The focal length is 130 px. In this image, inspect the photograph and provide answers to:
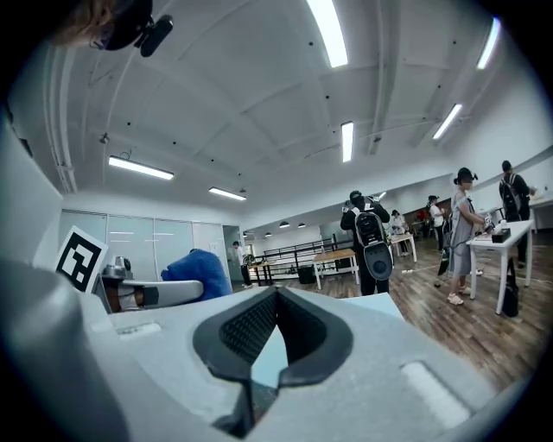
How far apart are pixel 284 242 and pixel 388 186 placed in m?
4.583

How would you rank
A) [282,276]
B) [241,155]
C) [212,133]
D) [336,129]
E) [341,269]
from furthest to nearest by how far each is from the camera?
[282,276] → [341,269] → [241,155] → [336,129] → [212,133]

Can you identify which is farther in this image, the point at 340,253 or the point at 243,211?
the point at 243,211

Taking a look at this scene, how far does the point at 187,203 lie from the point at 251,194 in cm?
231.2

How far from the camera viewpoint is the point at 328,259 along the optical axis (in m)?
2.754

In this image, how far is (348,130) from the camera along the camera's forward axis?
1668 millimetres

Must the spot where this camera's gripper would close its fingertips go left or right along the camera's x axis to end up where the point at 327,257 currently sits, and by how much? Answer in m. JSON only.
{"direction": "right", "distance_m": 1.144}

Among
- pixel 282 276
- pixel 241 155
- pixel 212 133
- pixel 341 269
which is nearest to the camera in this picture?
pixel 212 133

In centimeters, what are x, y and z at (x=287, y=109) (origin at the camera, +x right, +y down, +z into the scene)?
(14.5, -214.4, 199.6)

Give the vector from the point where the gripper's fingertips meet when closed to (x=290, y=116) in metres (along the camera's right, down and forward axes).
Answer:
(0.230, -2.186, 2.064)

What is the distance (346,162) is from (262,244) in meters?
4.856

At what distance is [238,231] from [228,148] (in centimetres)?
308.4

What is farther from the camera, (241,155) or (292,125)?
(241,155)

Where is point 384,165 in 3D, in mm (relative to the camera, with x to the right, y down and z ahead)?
(3234, -1774, 3176)

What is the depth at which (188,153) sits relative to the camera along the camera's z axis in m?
2.462

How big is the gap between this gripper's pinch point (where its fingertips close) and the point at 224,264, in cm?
444.0

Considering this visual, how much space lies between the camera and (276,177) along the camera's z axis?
4526mm

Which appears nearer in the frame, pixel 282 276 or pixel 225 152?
pixel 225 152

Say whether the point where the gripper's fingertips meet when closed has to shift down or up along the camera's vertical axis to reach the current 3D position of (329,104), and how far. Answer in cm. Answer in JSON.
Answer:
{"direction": "up", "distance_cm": 233.8}

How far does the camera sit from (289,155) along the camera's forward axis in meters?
3.438

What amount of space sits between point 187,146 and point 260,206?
10.035 ft

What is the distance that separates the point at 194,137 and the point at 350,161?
4.255m

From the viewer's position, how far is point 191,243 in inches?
123.92

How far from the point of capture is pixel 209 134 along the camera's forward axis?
86.05 inches

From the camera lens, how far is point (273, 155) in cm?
332.5

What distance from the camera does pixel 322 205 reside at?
155.33 inches

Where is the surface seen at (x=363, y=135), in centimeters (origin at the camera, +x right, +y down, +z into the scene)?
(218.3, -229.6, 267.9)
